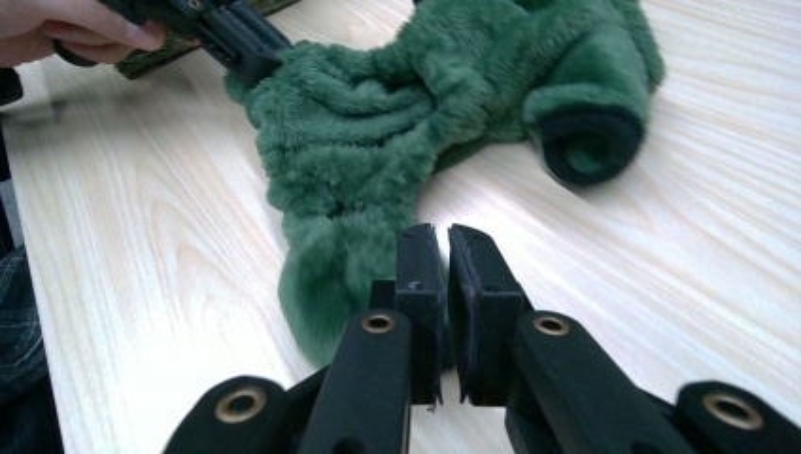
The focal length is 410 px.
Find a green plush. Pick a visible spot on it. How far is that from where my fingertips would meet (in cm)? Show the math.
Where the fingertips would meet: pixel (432, 250), depth: about 11.2 cm
Green plush: pixel (495, 70), depth: about 19.0 cm
Forward = object depth - fingertip depth = 19.0 - 11.2 = 7.8 cm
Right of the fingertips: about 3.6 cm
Down from the fingertips: about -7.9 cm
Distance = sqrt(forward^2 + right^2 + down^2) = sqrt(7.8^2 + 3.6^2 + (-7.9)^2) = 11.7 cm
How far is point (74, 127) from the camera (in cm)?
28.8
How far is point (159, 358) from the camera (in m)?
0.17
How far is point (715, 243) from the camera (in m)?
0.17
